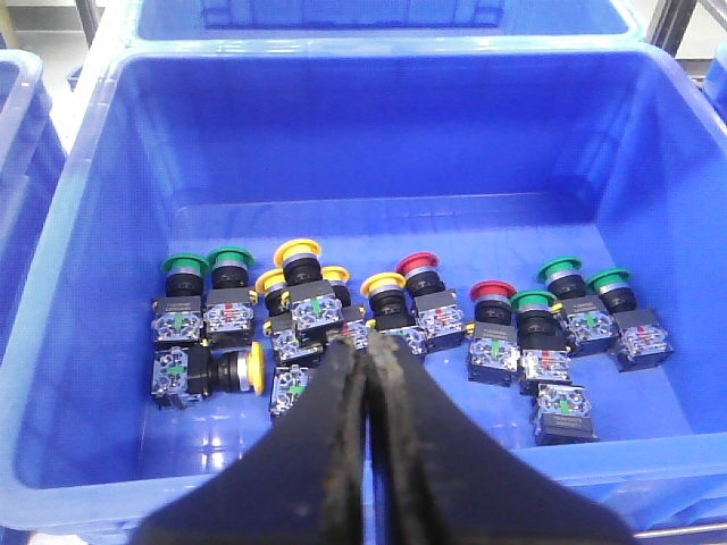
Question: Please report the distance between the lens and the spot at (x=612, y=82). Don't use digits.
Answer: four hundred fifty-eight millimetres

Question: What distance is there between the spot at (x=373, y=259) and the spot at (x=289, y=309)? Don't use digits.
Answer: one hundred three millimetres

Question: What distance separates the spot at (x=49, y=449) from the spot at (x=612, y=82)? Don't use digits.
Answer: four hundred sixty-one millimetres

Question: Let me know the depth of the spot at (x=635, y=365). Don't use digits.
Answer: four hundred twenty-eight millimetres

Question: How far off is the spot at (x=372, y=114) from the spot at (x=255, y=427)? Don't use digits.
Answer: two hundred sixty millimetres

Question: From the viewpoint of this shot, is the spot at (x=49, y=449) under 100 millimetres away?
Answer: no

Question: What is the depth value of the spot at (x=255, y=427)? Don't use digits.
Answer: three hundred ninety-four millimetres

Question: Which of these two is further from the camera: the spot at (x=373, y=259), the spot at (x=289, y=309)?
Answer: the spot at (x=373, y=259)

